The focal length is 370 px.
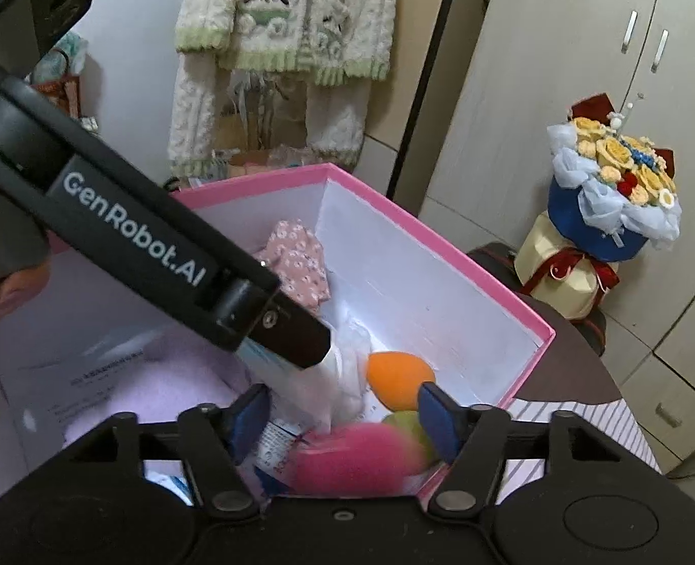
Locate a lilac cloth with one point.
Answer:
(155, 384)

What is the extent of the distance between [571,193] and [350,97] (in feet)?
2.38

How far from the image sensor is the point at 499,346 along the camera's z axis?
22.1cm

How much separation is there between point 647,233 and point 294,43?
0.80 m

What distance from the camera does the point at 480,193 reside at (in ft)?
2.80

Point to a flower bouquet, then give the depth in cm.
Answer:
[612,191], 43.2 cm

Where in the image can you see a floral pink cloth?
(297, 262)

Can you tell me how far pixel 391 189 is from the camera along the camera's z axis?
0.76 m

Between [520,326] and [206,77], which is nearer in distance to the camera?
[520,326]

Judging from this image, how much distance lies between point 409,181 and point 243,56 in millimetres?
549

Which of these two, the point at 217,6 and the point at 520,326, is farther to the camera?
the point at 217,6

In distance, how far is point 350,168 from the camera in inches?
47.39

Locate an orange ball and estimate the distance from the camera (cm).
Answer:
(399, 371), 24.4 cm

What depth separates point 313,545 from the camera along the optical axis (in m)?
0.04

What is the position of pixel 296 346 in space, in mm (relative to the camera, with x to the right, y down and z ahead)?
(-17, 21, 125)

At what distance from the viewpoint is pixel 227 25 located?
63.7 centimetres

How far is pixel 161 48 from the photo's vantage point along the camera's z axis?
1.06 m

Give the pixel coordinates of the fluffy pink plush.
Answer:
(358,455)

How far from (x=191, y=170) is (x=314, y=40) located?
0.45 metres

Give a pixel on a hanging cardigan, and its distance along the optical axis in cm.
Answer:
[287, 23], 70.4 cm

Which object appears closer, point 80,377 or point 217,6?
point 80,377

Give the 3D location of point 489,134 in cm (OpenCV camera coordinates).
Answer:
(32.2, -34.1, 77.7)

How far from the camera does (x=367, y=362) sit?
24.9cm
